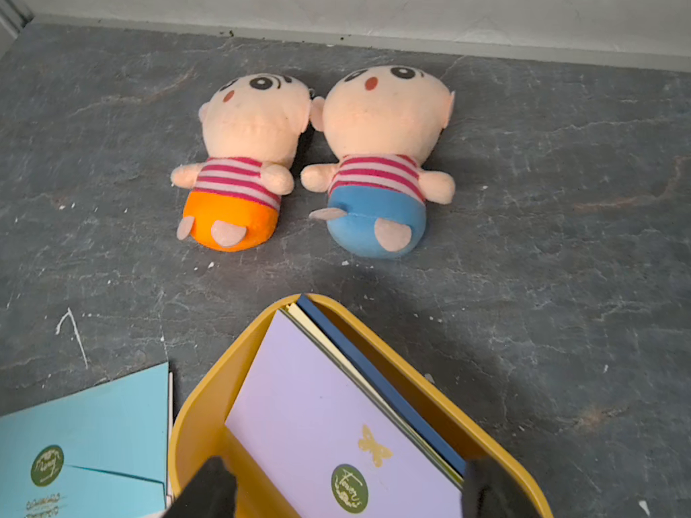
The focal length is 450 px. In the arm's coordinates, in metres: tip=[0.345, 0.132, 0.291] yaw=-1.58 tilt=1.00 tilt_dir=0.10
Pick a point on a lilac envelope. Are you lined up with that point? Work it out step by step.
Lilac envelope: at (381, 510)
Going straight down, the gripper lands at: (413, 496)
Gap right in the image: about -0.022 m
Gap up in the image: about -0.007 m
Image right, in the arm's axes = (cos(yaw), sin(yaw)) = (cos(-1.58), sin(-1.58)) = (-0.009, -1.000)
Image up, in the arm's axes = (-sin(yaw), cos(yaw)) = (1.000, -0.009)
Move = gap right * image right + gap up * image up = -0.022 * (-0.009, -1.000) + (-0.007) * (1.000, -0.009) = (-0.007, 0.022) m
Goal = tip + move = (0.345, 0.132) + (-0.007, 0.022) = (0.338, 0.154) m
Length of the move = sqrt((-0.007)^2 + 0.022^2) = 0.023 m
Lined up (within 0.02 m)? 0.023 >= 0.02, so no
